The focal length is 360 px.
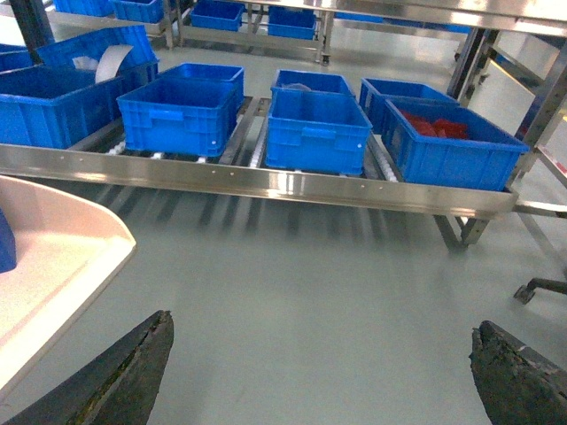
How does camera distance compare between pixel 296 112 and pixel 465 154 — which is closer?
pixel 465 154

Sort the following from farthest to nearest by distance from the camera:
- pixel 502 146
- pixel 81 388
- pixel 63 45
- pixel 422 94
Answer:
pixel 422 94 → pixel 63 45 → pixel 502 146 → pixel 81 388

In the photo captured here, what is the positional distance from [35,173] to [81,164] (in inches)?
6.75

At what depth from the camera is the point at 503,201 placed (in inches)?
43.58

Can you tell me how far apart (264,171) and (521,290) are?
1.058 metres

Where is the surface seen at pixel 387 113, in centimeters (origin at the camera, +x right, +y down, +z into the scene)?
(38.7, -43.0, 141.2)

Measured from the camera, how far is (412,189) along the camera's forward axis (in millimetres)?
1110

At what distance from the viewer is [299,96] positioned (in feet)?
4.858

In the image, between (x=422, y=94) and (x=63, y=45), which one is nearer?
(x=63, y=45)

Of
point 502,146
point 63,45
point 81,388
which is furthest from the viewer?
point 63,45

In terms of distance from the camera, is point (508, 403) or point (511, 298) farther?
point (511, 298)

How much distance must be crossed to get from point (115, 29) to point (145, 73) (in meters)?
0.242

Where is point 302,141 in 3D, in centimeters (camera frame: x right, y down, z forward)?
(3.7, -25.5, 113.1)

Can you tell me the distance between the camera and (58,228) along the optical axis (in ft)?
0.926

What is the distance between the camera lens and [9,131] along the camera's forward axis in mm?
1103

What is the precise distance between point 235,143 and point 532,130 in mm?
1105

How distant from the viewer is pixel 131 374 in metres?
0.079

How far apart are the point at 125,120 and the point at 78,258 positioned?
98.8cm

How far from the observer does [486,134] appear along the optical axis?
1.260 m

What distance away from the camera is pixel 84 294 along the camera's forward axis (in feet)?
0.799

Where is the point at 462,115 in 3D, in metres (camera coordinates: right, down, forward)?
(0.701, -0.433, 1.440)

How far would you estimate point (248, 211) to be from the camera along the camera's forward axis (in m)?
1.537

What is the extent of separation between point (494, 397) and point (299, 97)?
1.503 meters
